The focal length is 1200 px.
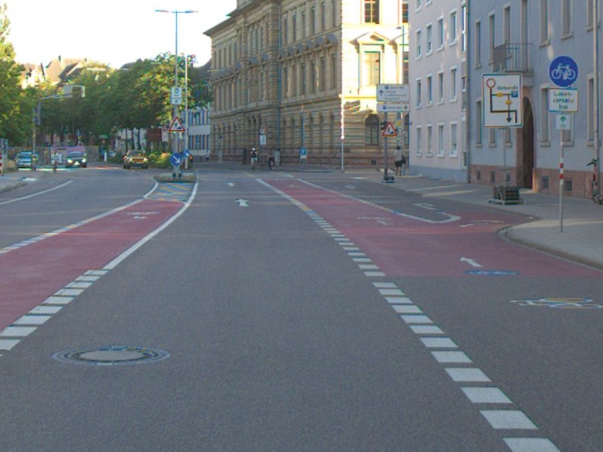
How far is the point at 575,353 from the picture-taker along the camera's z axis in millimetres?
9231

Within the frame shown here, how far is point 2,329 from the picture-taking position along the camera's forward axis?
10.2m

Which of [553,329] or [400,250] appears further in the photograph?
[400,250]

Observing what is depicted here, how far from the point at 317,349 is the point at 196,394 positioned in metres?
1.81

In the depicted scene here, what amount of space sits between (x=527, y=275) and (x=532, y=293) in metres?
1.86

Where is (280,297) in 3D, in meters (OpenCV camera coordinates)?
(-0.22, 0.70, 12.62)

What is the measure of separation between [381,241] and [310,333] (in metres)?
10.8

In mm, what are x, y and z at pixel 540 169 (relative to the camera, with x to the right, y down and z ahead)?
(8620, -1933, 43423)

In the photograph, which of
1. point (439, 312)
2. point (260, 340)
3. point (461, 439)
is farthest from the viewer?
point (439, 312)

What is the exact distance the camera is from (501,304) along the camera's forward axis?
1228 cm

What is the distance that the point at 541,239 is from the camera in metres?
20.9

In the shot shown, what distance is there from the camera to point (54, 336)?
9.87m

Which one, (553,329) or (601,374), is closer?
(601,374)

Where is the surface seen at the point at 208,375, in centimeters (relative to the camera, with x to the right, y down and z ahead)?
(-63, 96, 828)

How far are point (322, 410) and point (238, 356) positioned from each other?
6.32 ft

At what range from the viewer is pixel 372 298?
12.6m

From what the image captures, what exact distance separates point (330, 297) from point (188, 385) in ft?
15.9

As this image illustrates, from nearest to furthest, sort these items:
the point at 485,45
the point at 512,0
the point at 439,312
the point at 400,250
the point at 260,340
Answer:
the point at 260,340 → the point at 439,312 → the point at 400,250 → the point at 512,0 → the point at 485,45

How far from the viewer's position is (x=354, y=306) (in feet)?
39.8

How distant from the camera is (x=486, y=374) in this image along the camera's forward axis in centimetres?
823

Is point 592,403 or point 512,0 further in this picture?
point 512,0

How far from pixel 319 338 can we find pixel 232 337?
0.74 m

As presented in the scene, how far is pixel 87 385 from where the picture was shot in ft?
26.0
